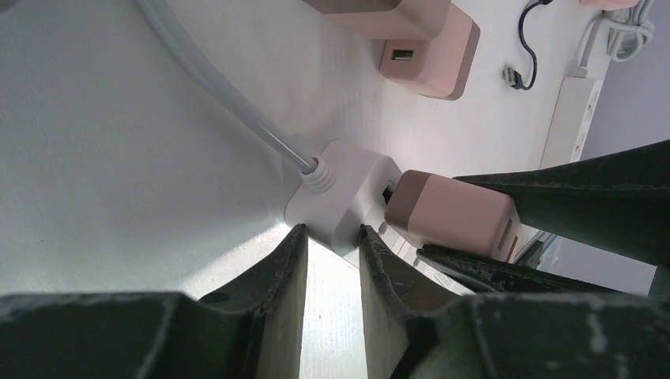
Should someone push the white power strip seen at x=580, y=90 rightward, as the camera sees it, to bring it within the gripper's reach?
no
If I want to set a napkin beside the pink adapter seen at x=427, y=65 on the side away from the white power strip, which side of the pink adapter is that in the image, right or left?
left
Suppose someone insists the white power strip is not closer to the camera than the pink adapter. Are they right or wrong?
right
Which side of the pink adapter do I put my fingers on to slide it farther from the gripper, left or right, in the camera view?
left
